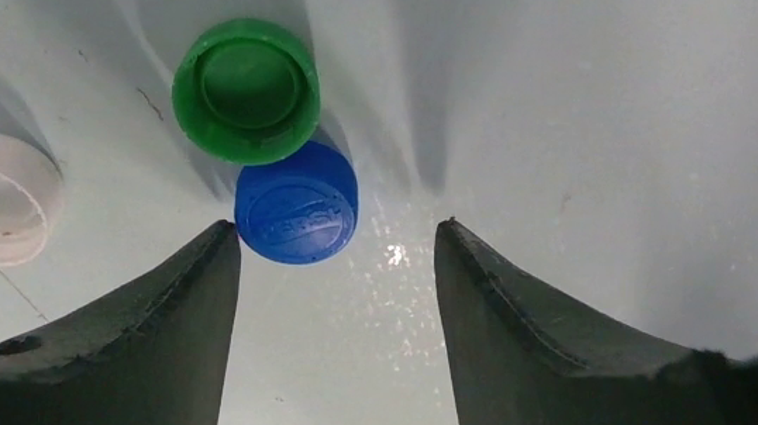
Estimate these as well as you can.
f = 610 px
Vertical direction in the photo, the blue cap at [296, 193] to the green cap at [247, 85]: up.
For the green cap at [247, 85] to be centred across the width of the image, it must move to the right.
